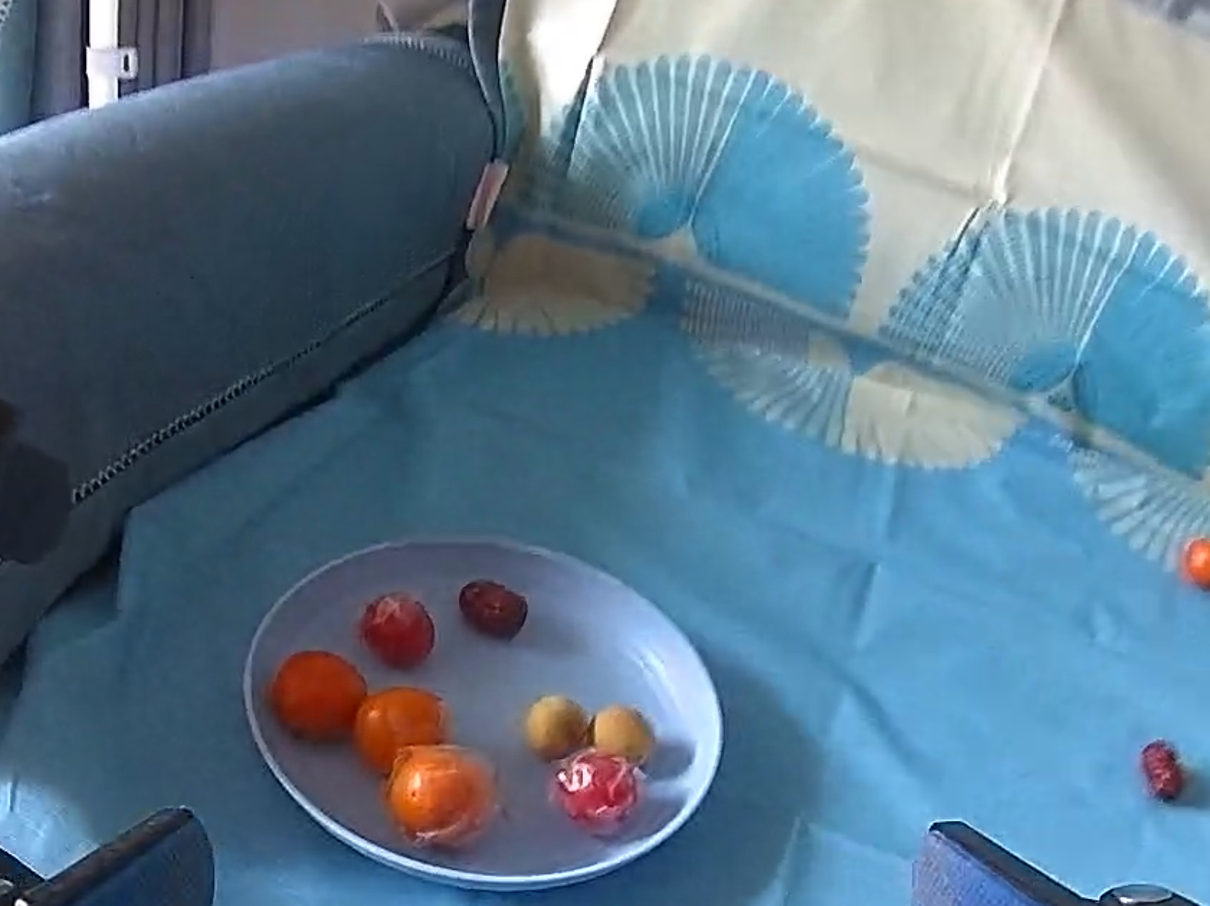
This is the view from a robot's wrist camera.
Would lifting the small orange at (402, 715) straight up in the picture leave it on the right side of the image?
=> No
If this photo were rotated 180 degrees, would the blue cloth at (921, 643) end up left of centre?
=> Yes
